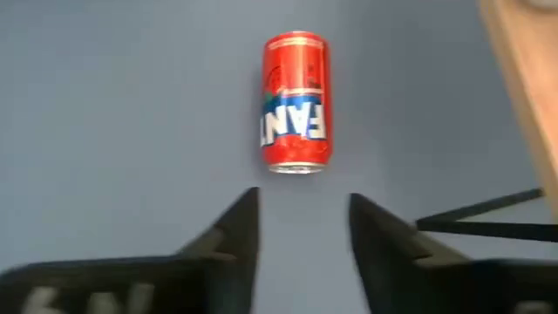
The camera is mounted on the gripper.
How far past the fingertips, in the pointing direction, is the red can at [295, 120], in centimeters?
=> 12.6 centimeters or so.
